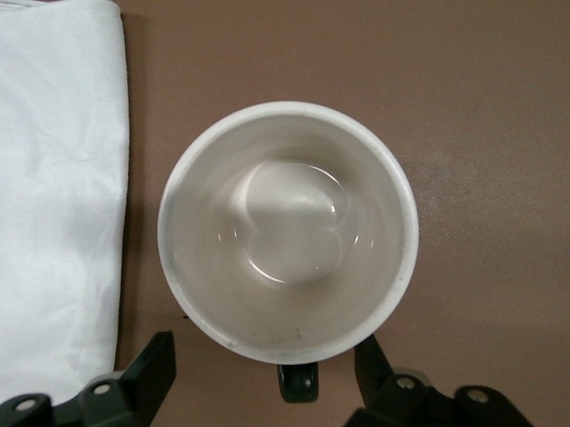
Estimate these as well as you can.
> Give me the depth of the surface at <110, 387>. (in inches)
about 4.2 in
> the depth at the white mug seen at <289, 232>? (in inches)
about 7.9 in
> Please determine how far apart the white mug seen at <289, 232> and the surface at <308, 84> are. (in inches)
about 3.5 in
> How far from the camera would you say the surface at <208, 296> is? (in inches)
about 5.6 in
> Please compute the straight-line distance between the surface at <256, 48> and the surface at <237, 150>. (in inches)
about 3.5 in
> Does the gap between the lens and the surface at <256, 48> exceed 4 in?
yes
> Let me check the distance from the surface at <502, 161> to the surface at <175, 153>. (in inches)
about 7.5 in
